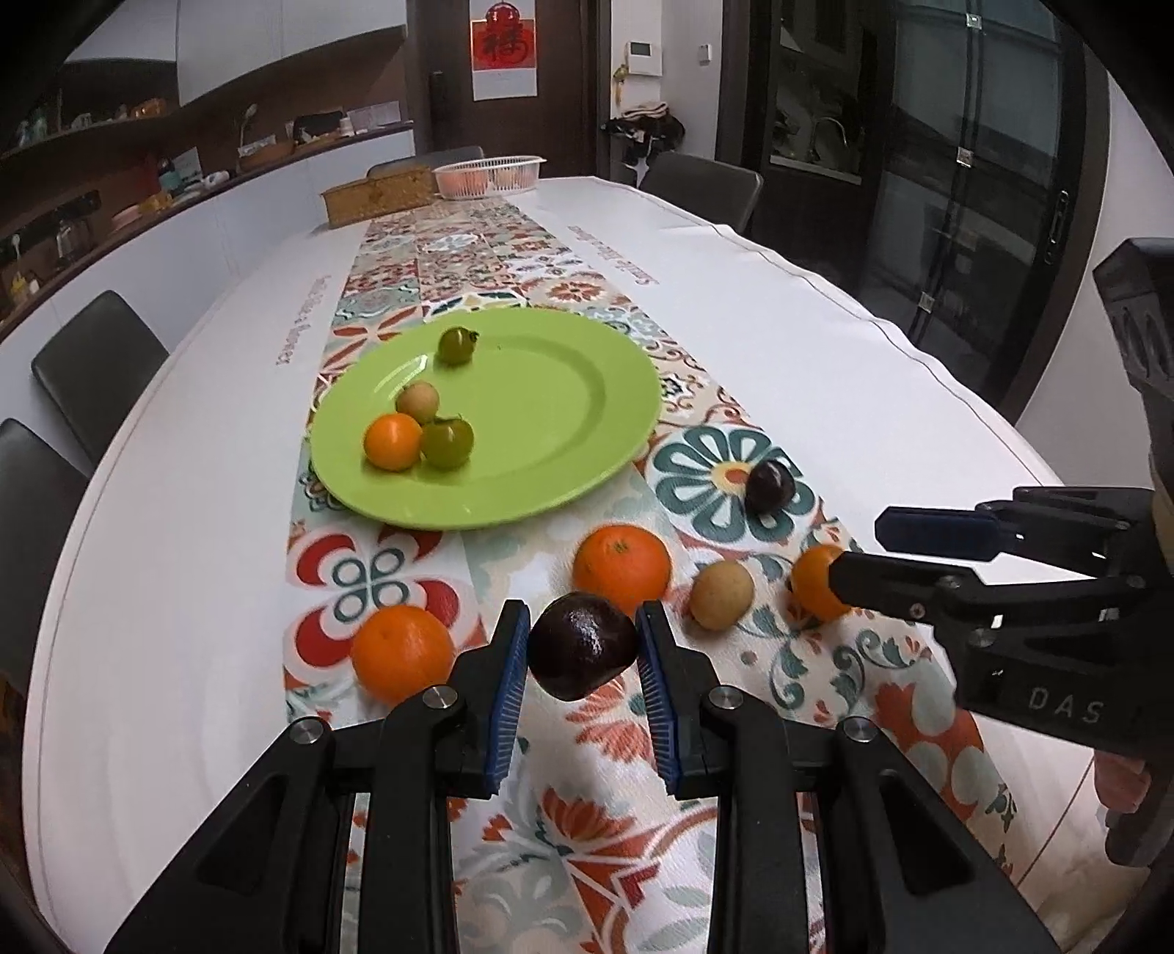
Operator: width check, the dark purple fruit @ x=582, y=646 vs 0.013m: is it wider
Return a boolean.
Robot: true
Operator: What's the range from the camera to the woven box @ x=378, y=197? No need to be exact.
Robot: 0.77m
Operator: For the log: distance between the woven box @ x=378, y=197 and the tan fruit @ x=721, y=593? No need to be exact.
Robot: 1.06m
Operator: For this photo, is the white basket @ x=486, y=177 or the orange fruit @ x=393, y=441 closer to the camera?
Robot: the orange fruit
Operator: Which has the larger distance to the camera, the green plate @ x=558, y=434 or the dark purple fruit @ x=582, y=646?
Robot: the green plate
